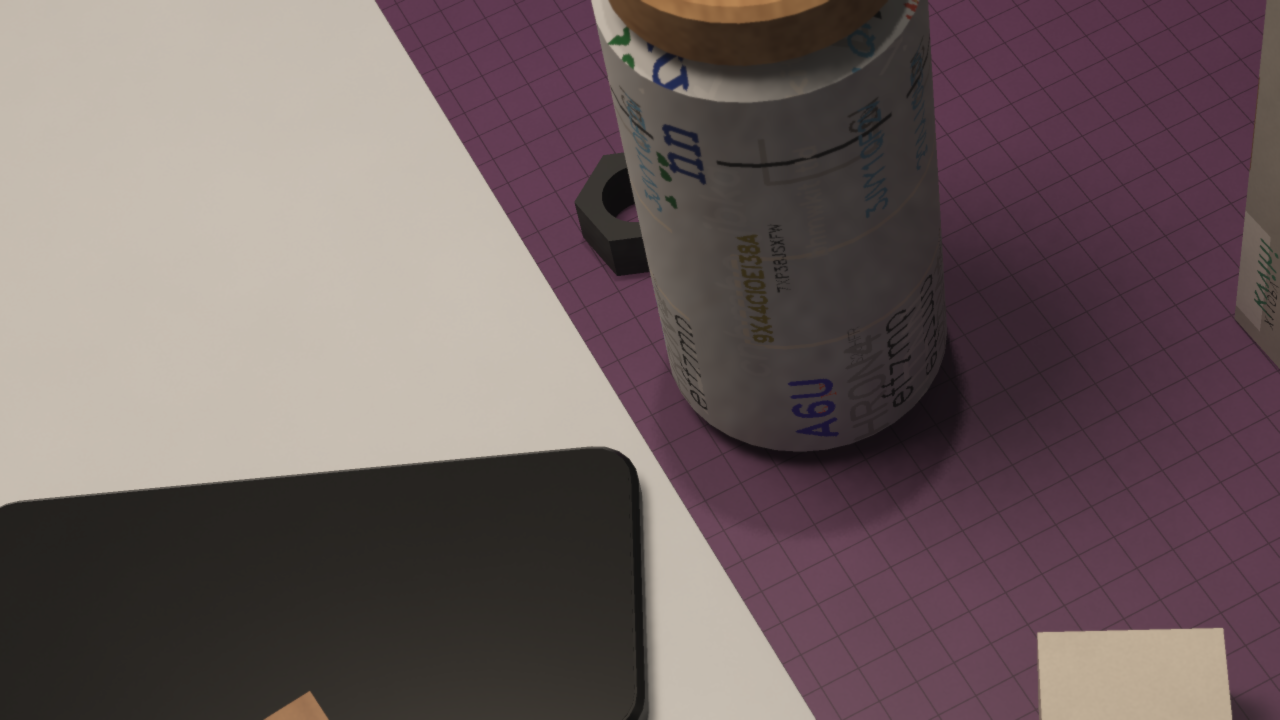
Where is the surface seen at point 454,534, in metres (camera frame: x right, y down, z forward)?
(-0.040, 0.037, 0.536)

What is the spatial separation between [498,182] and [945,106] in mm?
108

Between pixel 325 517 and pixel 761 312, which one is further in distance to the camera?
pixel 325 517

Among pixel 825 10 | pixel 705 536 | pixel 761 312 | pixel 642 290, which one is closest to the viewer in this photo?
pixel 825 10

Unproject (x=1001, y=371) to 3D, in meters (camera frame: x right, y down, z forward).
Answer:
(0.080, 0.003, 0.550)

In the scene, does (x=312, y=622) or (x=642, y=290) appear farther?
(x=642, y=290)

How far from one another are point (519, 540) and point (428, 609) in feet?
0.08

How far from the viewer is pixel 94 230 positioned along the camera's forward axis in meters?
0.61

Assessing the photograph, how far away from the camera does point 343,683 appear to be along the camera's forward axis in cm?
51.8

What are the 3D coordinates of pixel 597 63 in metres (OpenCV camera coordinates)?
(-0.011, -0.073, 0.618)

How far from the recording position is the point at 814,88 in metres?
0.45

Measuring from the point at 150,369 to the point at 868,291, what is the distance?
0.596 ft

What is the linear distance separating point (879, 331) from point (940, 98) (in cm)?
10.6

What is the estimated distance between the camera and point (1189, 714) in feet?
1.54

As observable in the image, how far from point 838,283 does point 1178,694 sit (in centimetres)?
10.2

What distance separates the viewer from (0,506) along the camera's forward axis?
558 mm

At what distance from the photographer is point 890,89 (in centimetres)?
45.7

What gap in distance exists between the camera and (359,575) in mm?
533

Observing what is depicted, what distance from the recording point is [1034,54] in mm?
601

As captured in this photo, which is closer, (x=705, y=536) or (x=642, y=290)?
(x=705, y=536)

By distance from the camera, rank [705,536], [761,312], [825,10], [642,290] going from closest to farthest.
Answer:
1. [825,10]
2. [761,312]
3. [705,536]
4. [642,290]

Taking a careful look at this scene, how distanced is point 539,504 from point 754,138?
11.8 centimetres

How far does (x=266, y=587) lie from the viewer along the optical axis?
534 millimetres
